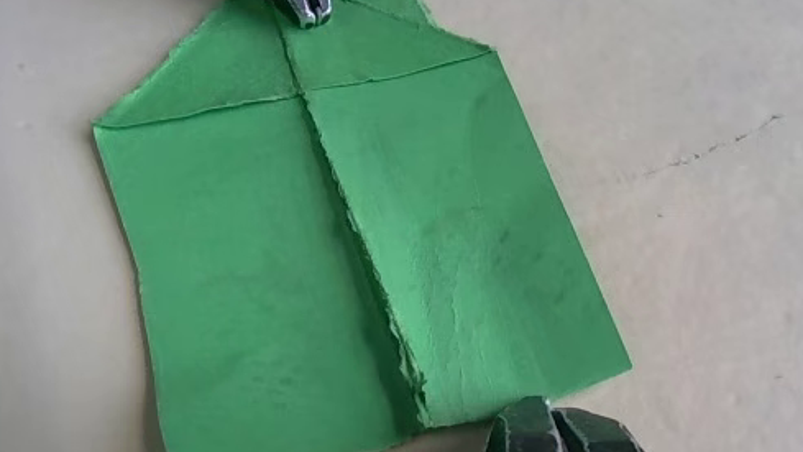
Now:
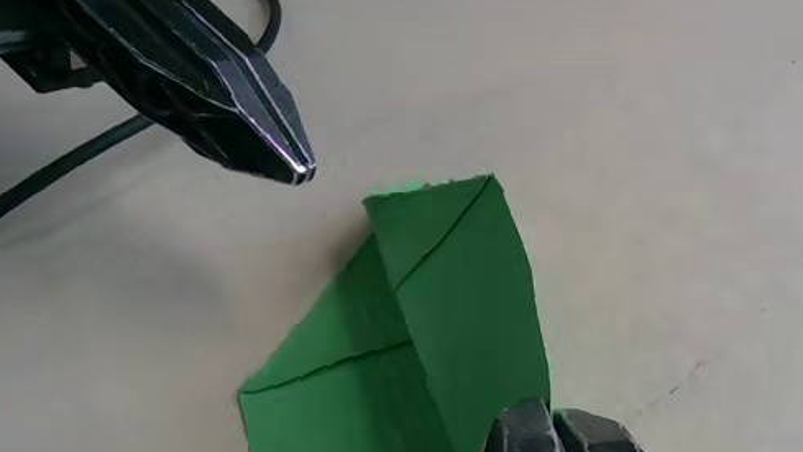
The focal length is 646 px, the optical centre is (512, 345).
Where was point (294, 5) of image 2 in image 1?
out of view
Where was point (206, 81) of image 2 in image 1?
out of view
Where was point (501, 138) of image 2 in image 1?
out of view
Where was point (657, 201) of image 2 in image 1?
out of view
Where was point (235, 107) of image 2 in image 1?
out of view
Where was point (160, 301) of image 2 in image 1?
out of view
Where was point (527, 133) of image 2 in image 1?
out of view
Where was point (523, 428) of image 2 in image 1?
on the gripper
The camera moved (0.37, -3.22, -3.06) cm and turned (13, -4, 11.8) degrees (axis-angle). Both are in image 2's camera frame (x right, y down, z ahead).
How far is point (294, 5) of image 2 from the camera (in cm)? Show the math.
Match in image 1: out of view, so can't triangulate
Depth by eye ≈ 30.0 cm
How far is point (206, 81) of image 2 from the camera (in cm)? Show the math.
Match in image 1: out of view, so can't triangulate
Depth by eye ≈ 14.9 cm
